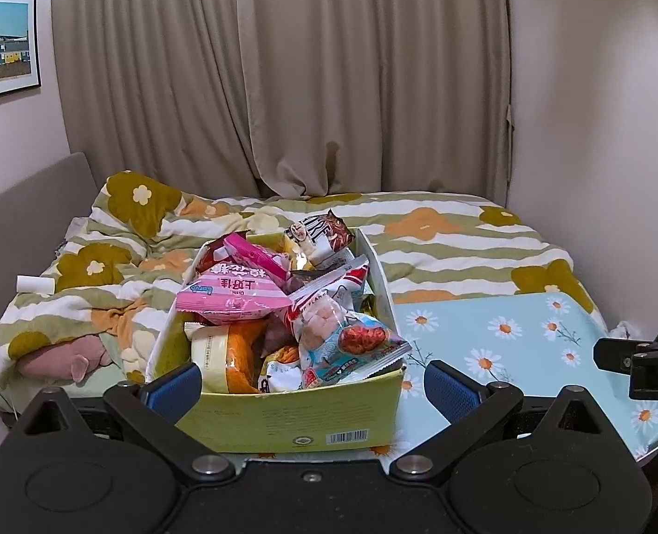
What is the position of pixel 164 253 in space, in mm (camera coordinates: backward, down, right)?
(-1114, -52, -571)

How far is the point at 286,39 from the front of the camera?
3.839 feet

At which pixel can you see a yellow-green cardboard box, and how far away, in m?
(290,416), 0.282 m

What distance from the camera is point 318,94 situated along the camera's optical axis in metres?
1.290

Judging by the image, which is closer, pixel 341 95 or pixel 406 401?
pixel 406 401

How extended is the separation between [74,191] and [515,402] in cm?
164.5

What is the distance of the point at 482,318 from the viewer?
1.711 feet

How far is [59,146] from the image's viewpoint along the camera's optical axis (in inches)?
46.68

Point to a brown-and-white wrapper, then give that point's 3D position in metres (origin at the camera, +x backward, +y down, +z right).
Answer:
(318, 235), at (-0.459, -0.041, -0.013)

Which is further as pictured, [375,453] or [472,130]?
[472,130]

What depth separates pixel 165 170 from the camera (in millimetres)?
1444

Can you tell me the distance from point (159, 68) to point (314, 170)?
844 millimetres

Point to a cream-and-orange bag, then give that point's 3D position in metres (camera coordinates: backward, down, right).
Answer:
(225,358), at (-0.323, 0.090, -0.101)

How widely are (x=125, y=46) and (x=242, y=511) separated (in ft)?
5.615

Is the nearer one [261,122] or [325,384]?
[325,384]

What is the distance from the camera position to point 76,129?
1.235 m

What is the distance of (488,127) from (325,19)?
2.856 feet

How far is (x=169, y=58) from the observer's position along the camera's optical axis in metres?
1.178

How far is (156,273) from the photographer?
0.877m

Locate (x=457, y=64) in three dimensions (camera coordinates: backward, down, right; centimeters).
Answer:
(-126.8, -90.1, 57.4)
